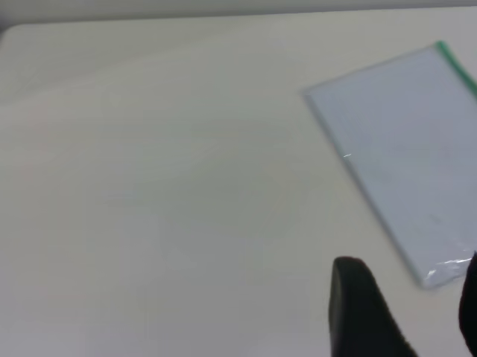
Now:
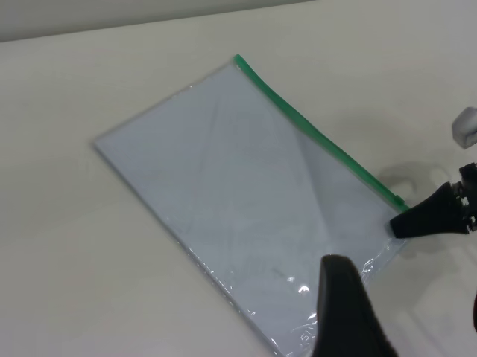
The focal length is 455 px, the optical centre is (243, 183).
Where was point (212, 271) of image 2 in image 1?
[377, 205]
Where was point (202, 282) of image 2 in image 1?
[367, 211]
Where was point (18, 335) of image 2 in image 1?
[230, 207]
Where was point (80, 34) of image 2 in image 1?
[310, 15]
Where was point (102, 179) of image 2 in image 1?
[305, 120]
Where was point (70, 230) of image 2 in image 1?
[276, 150]
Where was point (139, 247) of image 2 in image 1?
[322, 173]
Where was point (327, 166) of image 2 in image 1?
out of view
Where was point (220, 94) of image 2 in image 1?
[416, 71]
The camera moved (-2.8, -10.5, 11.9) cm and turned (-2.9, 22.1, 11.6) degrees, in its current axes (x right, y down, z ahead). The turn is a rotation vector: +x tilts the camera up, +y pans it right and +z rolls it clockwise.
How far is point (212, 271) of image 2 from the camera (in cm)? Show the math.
Match in image 1: (377, 205)
Lens distortion: small
Without the rotation = (377, 205) rotated by (2.9, -22.1, -11.6) degrees = (198, 173)
Disparity in y = 173 − 271 = -98 px
Pixels from centre = 173 − 183 = -10 px
Depth = (focal length × move down − pixels from centre × move ahead) ÷ disparity = (455 × (-10.5) − (-10) × 11.9) ÷ (-98) = (-4777.5 − (-119)) ÷ (-98) = -4658.5 ÷ (-98) = 47.5 cm
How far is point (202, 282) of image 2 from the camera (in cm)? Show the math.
Match in image 1: (367, 211)
Lens distortion: small
Without the rotation = (367, 211) rotated by (2.9, -22.1, -11.6) degrees = (190, 180)
Disparity in y = 180 − 282 = -102 px
Pixels from centre = 180 − 183 = -3 px
Depth = (focal length × move down − pixels from centre × move ahead) ÷ disparity = (455 × (-10.5) − (-3) × 11.9) ÷ (-102) = (-4777.5 − (-35.7)) ÷ (-102) = -4741.8 ÷ (-102) = 46.5 cm
